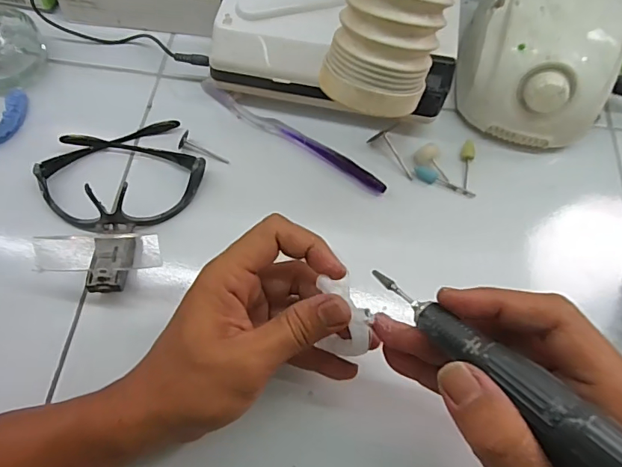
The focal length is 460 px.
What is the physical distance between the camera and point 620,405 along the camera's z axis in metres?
0.214

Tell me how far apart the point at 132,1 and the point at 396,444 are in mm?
432

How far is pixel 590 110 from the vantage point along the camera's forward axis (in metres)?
0.389

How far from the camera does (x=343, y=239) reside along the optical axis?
0.374 metres

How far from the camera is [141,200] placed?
34.9cm

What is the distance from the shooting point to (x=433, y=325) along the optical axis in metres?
0.240

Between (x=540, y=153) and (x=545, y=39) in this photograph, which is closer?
(x=545, y=39)

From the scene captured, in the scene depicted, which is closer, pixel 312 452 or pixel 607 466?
pixel 607 466

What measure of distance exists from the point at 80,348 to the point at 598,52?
434 mm

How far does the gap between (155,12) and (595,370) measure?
43.0cm

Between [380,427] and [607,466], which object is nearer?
[607,466]

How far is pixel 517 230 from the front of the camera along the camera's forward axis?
39.0 cm

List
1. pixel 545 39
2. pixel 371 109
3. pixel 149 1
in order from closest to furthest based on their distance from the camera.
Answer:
pixel 371 109 < pixel 545 39 < pixel 149 1

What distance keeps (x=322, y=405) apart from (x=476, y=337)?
4.98 inches

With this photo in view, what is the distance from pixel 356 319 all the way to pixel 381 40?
5.94 inches

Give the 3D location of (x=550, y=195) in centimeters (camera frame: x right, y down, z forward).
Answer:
(18.9, -3.2, 40.6)

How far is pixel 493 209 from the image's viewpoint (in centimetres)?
39.1

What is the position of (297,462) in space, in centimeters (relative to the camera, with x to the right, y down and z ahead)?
(-1.1, 14.3, 30.1)

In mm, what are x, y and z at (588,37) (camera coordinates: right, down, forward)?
(202, -147, 370)

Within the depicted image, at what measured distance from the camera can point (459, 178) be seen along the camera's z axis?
0.394 metres

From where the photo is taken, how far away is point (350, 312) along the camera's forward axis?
260 millimetres

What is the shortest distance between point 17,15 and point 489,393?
1.538 feet

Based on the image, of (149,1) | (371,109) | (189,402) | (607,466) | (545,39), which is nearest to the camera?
(607,466)
